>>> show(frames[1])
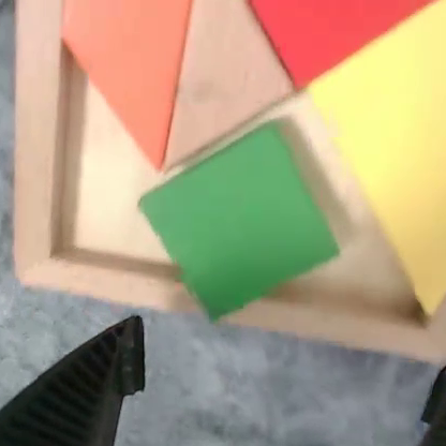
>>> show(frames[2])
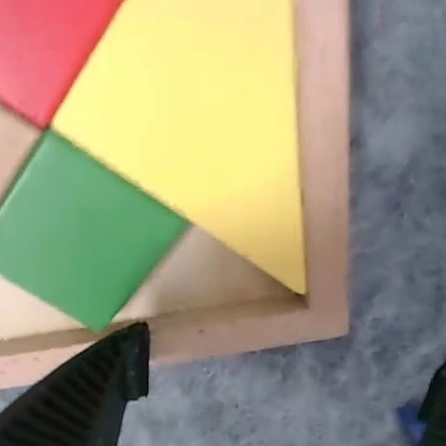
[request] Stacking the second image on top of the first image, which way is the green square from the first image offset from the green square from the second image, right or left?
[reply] Right.
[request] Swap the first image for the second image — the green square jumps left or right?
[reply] Left.
